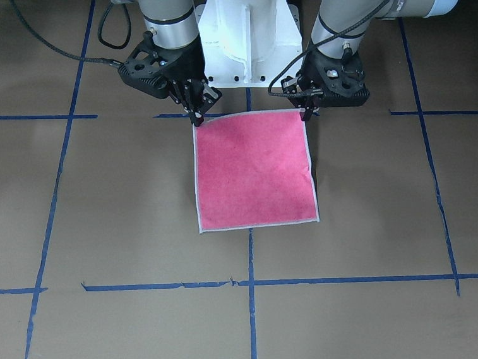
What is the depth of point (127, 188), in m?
0.91
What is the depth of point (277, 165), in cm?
91.3
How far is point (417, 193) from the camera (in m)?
0.93
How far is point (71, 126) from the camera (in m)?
0.96
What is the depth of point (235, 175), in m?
0.91
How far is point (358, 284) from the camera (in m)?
0.84
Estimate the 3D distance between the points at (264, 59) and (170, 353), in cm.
69.9
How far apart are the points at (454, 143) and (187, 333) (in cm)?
71.0
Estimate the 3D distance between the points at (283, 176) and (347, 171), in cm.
14.2
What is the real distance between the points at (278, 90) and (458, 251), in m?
0.54
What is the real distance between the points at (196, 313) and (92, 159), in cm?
40.8
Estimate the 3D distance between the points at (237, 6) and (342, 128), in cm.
34.0
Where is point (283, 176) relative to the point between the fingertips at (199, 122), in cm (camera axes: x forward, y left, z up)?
9.0, -16.1, -9.1
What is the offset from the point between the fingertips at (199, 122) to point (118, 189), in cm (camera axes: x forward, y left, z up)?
7.6, 18.2, -11.8
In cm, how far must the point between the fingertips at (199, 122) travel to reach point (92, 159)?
27.0
